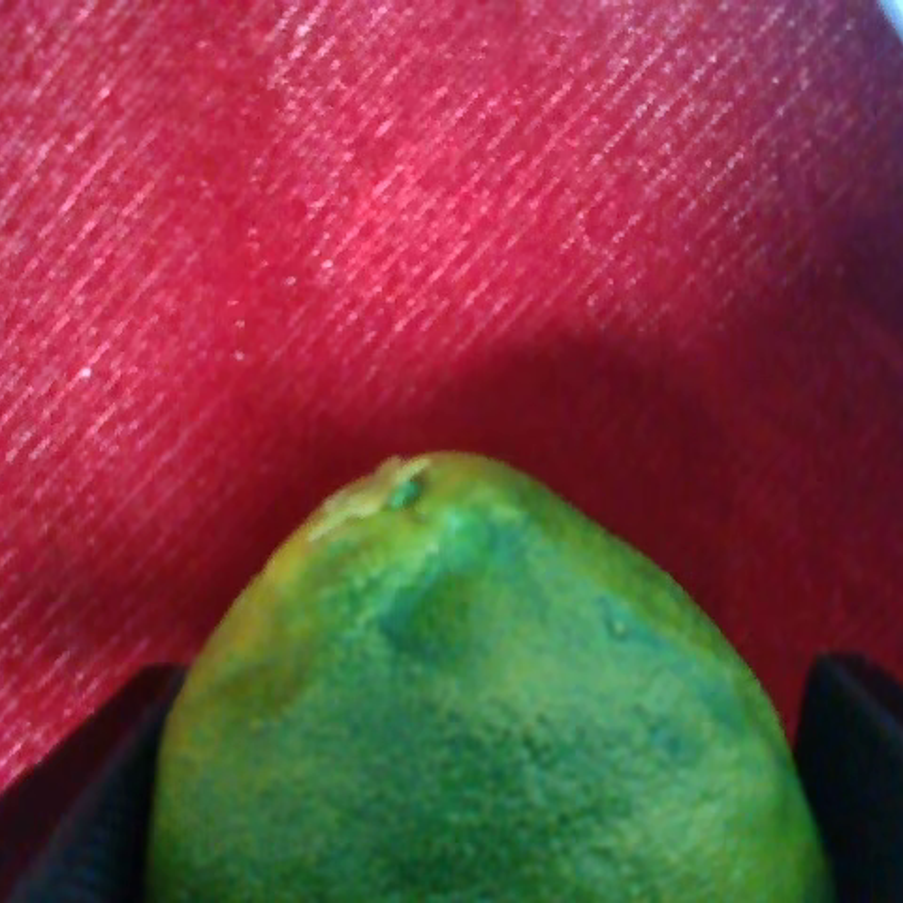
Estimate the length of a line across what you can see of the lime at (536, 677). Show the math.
Real size ~ 4.8 cm
Endpoints: (187, 677), (755, 677)
Size in the image = 755 - 187 = 568 px
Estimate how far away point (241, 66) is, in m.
0.114
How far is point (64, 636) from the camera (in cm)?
13.0
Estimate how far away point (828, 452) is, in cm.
13.4
